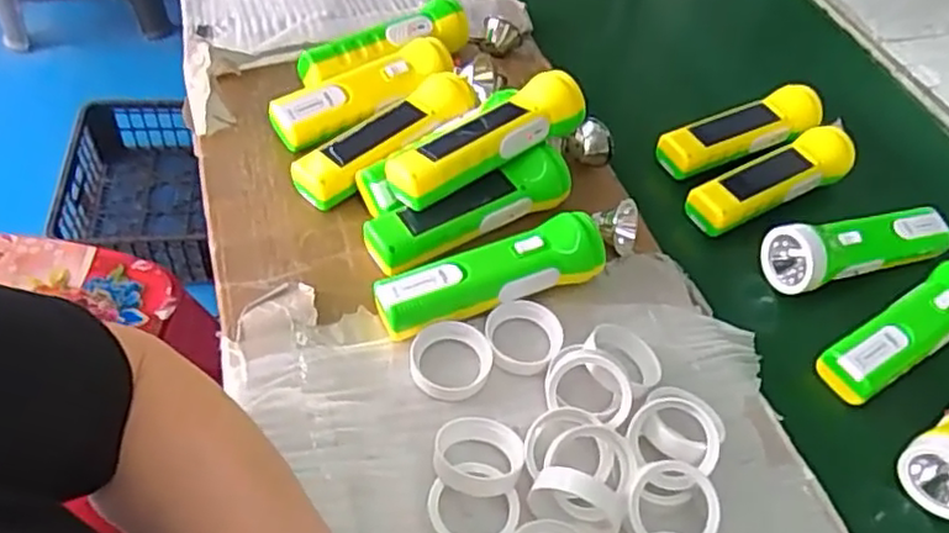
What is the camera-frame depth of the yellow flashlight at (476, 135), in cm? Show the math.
Opposite edges: (390, 189), (581, 89)
Physical size parallel to the image plane ≈ 16.4 cm
Apparent size = √((581 − 390)² + (189 − 89)²) = 216 px
Focal length ≈ 730 px
Distance = focal length × physical size / apparent size = 730 × 16.4 / 216 = 55.4 cm
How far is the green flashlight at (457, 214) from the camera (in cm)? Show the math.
Opposite edges: (368, 252), (569, 168)
Physical size parallel to the image plane ≈ 16.7 cm
Apparent size = √((569 − 368)² + (252 − 168)²) = 218 px
Distance = focal length × physical size / apparent size = 730 × 16.7 / 218 = 55.9 cm
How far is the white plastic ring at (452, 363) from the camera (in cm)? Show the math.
Opposite edges: (408, 361), (493, 361)
Physical size parallel to the image plane ≈ 5.7 cm
Apparent size = 493 − 408 = 85 px
Distance = focal length × physical size / apparent size = 730 × 5.7 / 85 = 49.0 cm
